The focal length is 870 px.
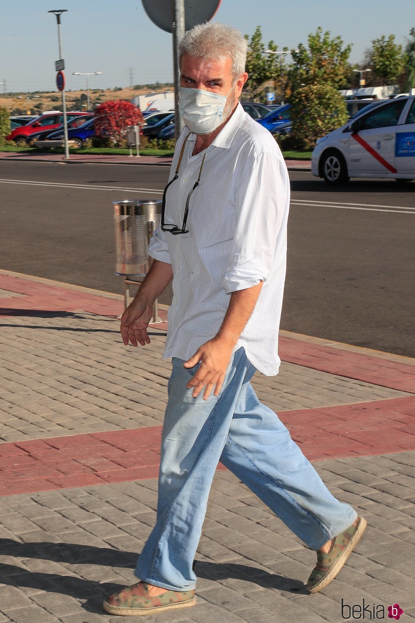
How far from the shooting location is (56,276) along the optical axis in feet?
32.5

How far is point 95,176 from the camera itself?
75.3ft

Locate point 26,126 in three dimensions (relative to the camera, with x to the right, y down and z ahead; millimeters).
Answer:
(-8672, -8895, 41844)

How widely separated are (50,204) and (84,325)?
32.3ft

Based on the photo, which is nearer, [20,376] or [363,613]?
[363,613]

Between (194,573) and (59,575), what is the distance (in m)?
0.51

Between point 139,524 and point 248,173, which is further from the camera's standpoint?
point 139,524

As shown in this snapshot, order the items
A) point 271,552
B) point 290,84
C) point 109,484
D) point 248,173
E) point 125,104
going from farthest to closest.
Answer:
point 125,104, point 290,84, point 109,484, point 271,552, point 248,173

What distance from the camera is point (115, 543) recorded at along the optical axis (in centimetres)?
341

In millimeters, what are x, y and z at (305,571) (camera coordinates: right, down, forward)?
(357, 950, 3188)

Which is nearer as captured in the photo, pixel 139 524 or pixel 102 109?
pixel 139 524

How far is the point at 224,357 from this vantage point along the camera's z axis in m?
2.65

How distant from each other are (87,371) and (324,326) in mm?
2287

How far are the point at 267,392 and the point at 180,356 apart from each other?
2.69m

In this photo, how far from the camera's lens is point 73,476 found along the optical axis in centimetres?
410

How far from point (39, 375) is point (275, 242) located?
349 centimetres

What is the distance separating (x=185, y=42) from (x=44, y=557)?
76.6 inches

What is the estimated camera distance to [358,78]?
256ft

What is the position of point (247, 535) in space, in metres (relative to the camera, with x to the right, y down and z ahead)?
(0.16, 0.89, 3.47)

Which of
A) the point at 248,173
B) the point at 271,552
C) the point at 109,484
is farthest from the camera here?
the point at 109,484

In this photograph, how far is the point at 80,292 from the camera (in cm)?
875

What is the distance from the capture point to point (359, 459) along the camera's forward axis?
4289 millimetres

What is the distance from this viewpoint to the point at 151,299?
10.6 feet
